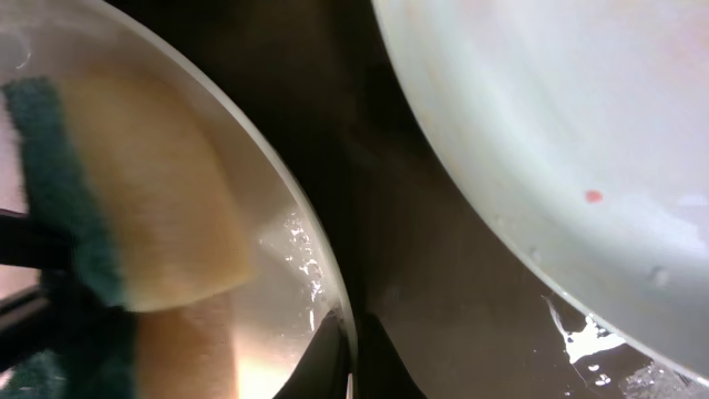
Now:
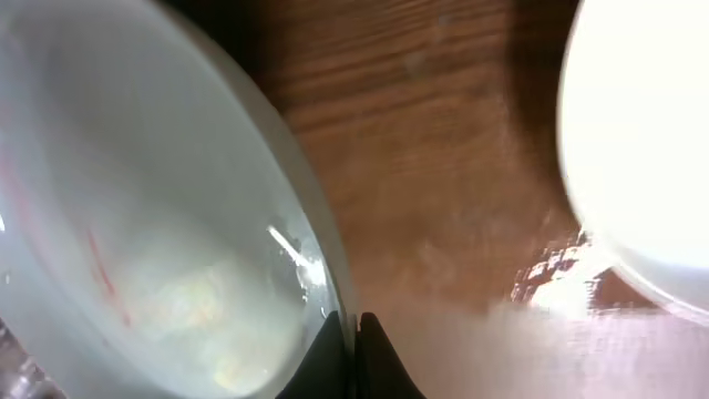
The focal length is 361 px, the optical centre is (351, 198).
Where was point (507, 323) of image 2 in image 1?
out of view
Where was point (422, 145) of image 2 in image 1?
out of view
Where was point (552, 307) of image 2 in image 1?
out of view
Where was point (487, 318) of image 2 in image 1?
out of view
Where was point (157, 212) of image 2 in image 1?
out of view
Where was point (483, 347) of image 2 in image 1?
out of view
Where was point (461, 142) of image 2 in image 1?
out of view
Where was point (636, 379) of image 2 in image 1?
out of view
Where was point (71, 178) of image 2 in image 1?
out of view
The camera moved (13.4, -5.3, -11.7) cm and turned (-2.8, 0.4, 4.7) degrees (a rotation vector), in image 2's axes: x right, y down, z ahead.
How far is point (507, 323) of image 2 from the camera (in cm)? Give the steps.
In image 1: out of view, so can't triangulate
Estimated depth ~ 17.9 cm
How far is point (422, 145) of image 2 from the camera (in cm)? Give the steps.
In image 1: out of view, so can't triangulate
Estimated depth ~ 15.6 cm
